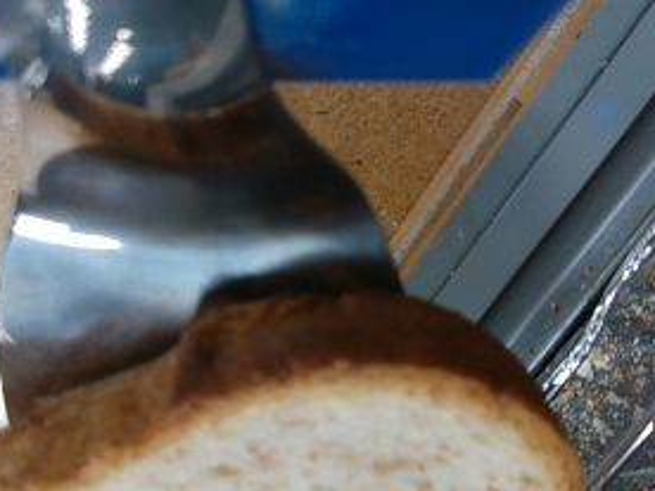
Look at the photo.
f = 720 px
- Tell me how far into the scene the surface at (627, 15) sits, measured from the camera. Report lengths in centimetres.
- approx. 17 centimetres
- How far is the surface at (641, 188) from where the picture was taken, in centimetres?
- approx. 17 centimetres
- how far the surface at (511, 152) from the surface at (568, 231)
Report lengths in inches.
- approx. 1 inch
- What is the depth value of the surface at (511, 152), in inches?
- approx. 7 inches
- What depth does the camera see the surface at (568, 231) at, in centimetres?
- approx. 18 centimetres
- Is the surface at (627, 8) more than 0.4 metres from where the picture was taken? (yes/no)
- no
